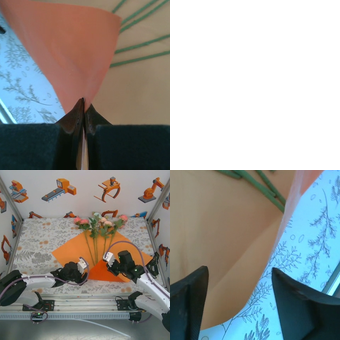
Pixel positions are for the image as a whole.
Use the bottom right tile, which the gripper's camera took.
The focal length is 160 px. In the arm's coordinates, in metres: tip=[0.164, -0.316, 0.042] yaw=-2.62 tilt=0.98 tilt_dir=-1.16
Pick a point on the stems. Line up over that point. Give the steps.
Stems: pixel (247, 174)
Where the gripper would land: (235, 269)
Gap right in the picture ≈ 0.014 m
Gap up in the picture ≈ 0.112 m
Picture right, in the arm's axes = (cos(yaw), sin(yaw)) = (cos(-2.62), sin(-2.62)) = (-0.867, -0.498)
Picture up, in the arm's axes = (-sin(yaw), cos(yaw)) = (0.498, -0.867)
Move = gap right × picture right + gap up × picture up = 0.014 × (-0.867, -0.498) + 0.112 × (0.498, -0.867) = (0.044, -0.104) m
Target = tip + move = (0.164, -0.316) + (0.044, -0.104) = (0.208, -0.420) m
Length of the move = √(0.044² + (-0.104)²) = 0.113 m
Lined up already (within 0.02 m)? 0.113 ≥ 0.02, so no
